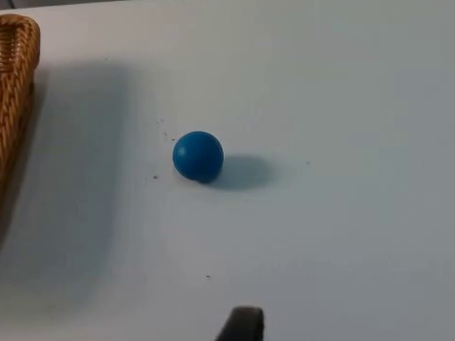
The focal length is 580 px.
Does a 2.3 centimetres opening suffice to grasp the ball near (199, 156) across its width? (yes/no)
No.
